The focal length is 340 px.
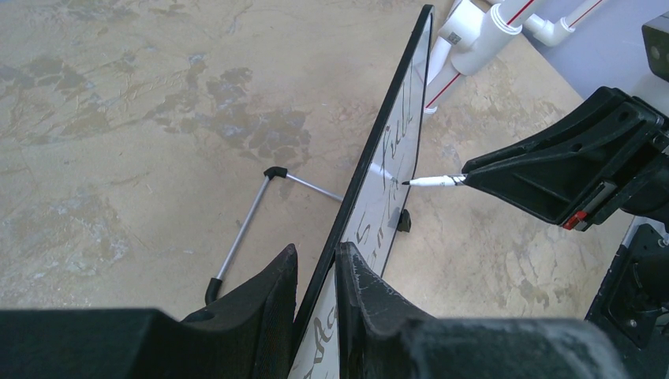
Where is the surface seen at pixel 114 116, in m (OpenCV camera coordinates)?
(-0.227, -0.077, 0.338)

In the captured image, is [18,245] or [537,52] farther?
[537,52]

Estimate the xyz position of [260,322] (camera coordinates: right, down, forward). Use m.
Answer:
(-0.015, 0.025, 0.065)

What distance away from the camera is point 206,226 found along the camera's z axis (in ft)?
1.080

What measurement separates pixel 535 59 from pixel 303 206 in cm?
53.6

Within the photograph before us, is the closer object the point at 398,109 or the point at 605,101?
the point at 398,109

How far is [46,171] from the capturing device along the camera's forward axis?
0.989 feet

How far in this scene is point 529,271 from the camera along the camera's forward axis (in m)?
0.440

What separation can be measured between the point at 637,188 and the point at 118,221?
1.371ft

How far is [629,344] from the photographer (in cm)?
44.2

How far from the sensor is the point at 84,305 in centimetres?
27.6

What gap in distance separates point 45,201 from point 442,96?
40.6 centimetres

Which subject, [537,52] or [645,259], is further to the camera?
[537,52]

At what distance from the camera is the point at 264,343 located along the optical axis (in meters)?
0.061

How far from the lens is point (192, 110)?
1.207ft

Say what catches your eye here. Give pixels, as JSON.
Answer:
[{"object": "wire kickstand", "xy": [241, 233]}]

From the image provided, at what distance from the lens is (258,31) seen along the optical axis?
0.437m

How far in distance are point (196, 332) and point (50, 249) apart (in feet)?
1.091
